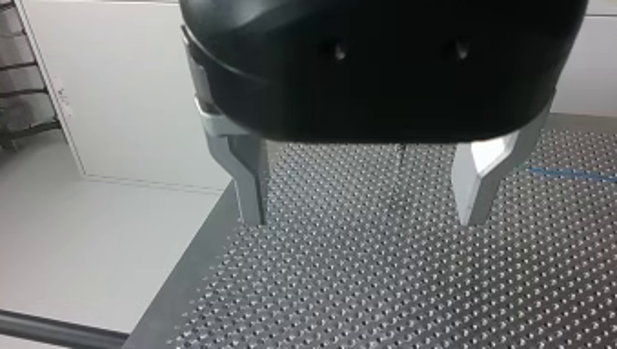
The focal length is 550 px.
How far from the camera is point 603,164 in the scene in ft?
2.829

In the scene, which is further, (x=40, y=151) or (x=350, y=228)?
(x=40, y=151)

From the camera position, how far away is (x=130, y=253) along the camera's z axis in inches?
70.39

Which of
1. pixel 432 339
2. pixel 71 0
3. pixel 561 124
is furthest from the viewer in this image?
pixel 71 0

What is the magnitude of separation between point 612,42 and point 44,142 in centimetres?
216.0

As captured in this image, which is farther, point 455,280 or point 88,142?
point 88,142

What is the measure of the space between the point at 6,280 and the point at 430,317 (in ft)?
5.039

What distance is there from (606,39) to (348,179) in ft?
3.134

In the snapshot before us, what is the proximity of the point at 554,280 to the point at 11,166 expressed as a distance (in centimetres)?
219.4

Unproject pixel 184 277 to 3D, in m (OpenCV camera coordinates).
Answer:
(-0.159, 0.132, 0.713)

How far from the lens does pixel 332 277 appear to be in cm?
69.7

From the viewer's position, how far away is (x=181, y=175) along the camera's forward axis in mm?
1986

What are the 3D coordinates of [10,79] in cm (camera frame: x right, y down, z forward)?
(-121.0, -38.7, 229.4)

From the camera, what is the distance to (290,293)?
2.226 feet

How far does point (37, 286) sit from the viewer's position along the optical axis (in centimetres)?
169.5

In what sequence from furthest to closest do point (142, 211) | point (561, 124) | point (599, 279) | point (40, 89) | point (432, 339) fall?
point (40, 89) → point (142, 211) → point (561, 124) → point (599, 279) → point (432, 339)

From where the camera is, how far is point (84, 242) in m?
1.849

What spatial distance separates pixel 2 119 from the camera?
7.746 ft

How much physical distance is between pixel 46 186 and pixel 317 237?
170.4 centimetres

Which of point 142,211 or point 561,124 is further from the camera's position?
point 142,211

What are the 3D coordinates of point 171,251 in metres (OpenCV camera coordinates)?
(-0.437, 0.248, 1.780)

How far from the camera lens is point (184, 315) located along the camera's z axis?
0.661m

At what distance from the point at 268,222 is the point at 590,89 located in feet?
3.679
